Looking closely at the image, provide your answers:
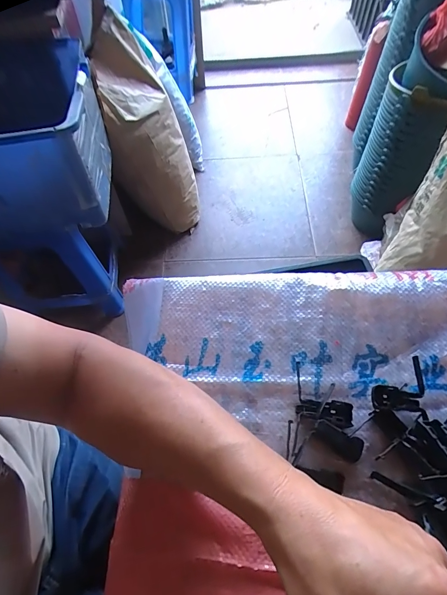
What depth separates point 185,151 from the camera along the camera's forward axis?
4.112 ft

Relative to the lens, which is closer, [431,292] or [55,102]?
[431,292]

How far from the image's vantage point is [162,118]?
1081mm

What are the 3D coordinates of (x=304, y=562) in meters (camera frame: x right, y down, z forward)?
(0.040, 0.131, 0.155)

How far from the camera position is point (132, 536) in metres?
0.26

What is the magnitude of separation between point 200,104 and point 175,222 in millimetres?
964

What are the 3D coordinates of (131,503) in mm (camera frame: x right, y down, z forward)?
(-82, 183, 276)

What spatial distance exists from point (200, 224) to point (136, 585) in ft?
4.16

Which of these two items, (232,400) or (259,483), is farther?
(232,400)

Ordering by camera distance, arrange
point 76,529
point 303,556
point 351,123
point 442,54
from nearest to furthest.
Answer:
point 303,556, point 76,529, point 442,54, point 351,123

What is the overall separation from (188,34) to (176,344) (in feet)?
6.93

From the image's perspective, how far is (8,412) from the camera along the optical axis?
0.24m

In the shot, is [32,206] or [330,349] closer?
[330,349]

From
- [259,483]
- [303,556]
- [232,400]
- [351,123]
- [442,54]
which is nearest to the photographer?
[303,556]

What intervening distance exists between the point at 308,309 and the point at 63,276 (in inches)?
35.11

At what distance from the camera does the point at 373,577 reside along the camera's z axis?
0.473ft

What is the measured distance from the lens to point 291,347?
1.100 ft

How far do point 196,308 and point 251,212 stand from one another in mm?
1177

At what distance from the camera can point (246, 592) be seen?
236 millimetres

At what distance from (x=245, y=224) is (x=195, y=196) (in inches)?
9.93

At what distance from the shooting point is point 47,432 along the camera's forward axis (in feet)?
1.33

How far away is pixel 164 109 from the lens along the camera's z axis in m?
1.08

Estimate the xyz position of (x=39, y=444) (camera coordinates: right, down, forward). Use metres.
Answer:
(-0.228, 0.182, 0.383)
